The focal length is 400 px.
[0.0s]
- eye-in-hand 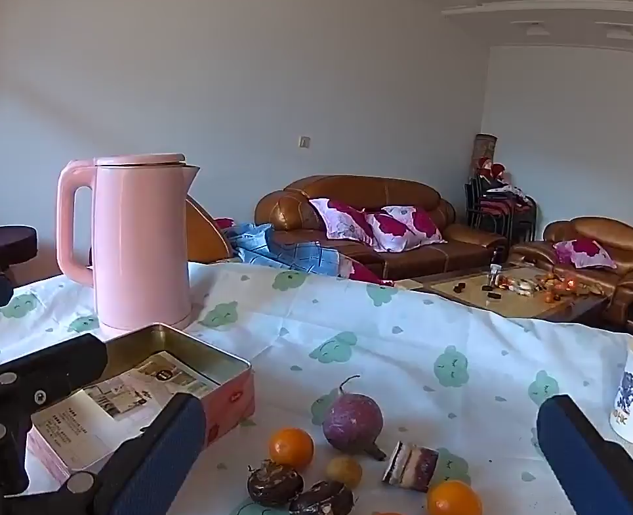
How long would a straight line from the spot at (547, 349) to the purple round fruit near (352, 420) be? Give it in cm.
29.5cm
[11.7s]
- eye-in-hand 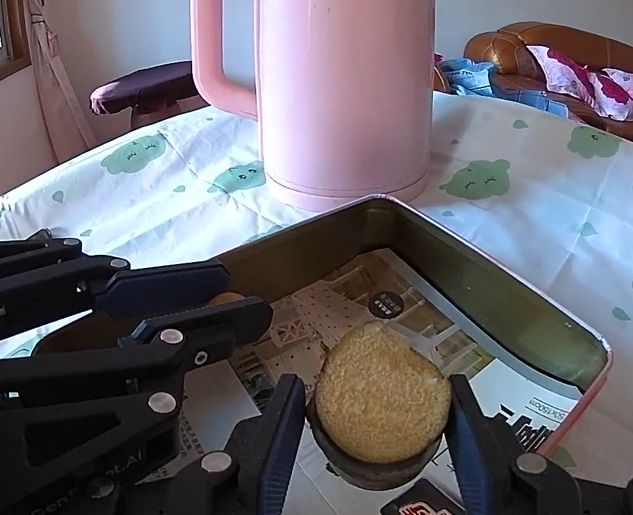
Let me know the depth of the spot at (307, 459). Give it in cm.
14.7cm
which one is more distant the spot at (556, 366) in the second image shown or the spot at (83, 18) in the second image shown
The spot at (83, 18) in the second image shown
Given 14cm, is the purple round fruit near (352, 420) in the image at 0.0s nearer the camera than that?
No
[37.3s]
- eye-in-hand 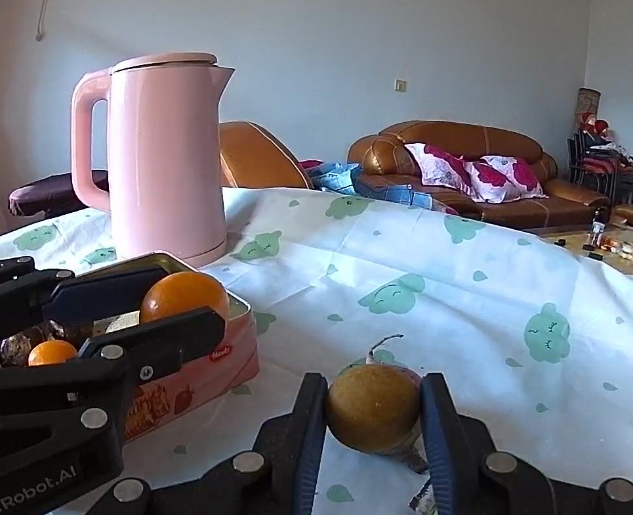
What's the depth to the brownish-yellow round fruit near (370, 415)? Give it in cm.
10.1cm
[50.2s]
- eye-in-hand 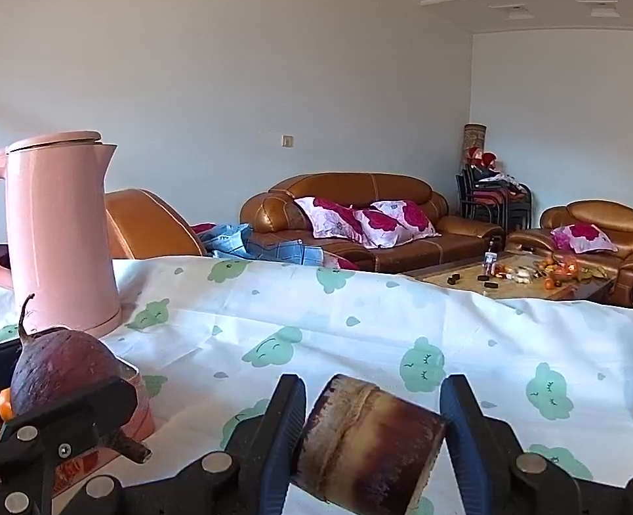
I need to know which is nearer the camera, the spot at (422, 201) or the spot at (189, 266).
The spot at (189, 266)
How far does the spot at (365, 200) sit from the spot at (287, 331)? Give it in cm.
282.4cm
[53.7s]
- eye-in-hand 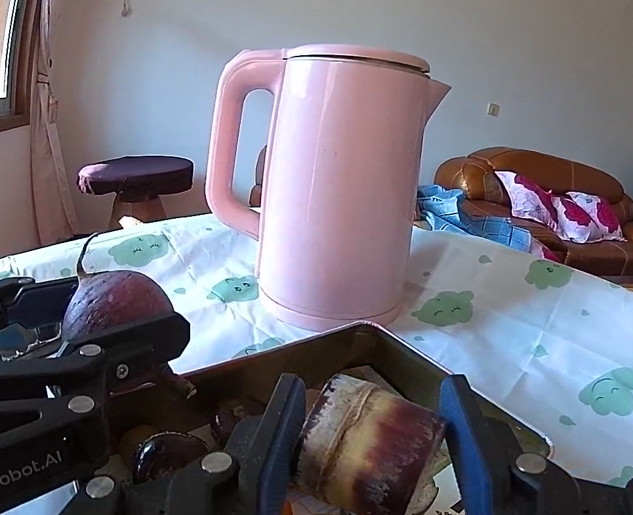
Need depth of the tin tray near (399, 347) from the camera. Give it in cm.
24.6cm
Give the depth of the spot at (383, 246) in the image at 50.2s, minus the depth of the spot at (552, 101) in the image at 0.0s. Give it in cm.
-105.5cm
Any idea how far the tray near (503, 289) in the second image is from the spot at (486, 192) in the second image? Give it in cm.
16.0cm
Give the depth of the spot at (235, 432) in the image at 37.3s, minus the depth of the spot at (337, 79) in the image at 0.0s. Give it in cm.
-293.4cm
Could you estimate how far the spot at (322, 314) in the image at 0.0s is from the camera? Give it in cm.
53.7cm
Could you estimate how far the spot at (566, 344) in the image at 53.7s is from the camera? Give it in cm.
30.0cm
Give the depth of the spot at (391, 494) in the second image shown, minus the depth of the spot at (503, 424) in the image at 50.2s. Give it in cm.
4.6cm
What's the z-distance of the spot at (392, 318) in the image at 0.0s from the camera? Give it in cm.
51.7cm
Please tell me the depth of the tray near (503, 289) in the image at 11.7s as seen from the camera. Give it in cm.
16.8cm
